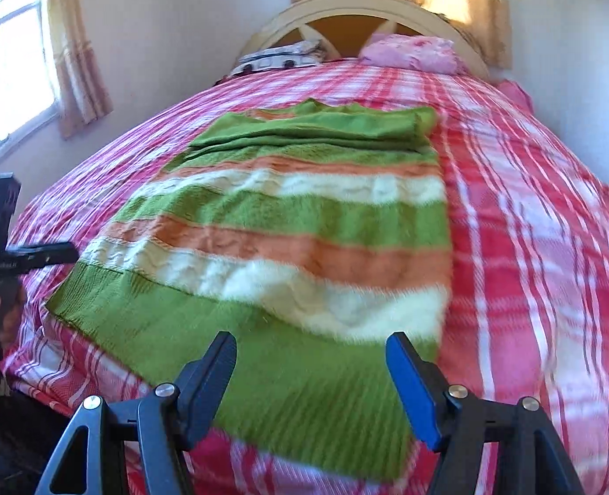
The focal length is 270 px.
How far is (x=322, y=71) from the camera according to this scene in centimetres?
109.5

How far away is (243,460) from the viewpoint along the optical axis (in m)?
0.107

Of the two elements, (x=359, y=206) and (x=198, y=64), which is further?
(x=198, y=64)

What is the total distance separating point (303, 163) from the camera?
29.2cm

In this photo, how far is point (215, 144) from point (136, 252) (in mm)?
248

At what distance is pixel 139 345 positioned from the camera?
16.6cm

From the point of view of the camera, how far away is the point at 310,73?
1079 millimetres

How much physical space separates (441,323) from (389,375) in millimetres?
45

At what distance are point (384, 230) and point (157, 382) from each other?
0.649 ft

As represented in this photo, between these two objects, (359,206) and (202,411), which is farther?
(359,206)

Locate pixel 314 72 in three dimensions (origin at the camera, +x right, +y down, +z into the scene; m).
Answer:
(0.042, -0.841, 1.105)

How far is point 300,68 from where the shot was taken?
50.76 inches

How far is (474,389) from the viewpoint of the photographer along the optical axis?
0.114m

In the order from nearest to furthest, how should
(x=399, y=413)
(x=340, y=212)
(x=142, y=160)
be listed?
1. (x=399, y=413)
2. (x=340, y=212)
3. (x=142, y=160)

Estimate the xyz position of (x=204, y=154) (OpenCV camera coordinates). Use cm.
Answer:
(-16.0, -15.2, 40.0)

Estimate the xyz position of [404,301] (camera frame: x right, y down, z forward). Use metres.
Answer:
(0.063, 0.033, 0.160)

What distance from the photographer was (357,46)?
146.9 cm

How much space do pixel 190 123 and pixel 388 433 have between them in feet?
2.534

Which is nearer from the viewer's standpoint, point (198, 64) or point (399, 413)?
point (399, 413)

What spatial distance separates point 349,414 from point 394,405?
2.3cm

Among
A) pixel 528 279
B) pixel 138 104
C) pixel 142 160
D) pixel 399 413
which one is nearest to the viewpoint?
pixel 399 413

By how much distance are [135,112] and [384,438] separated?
221.1 cm

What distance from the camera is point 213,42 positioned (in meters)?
1.687
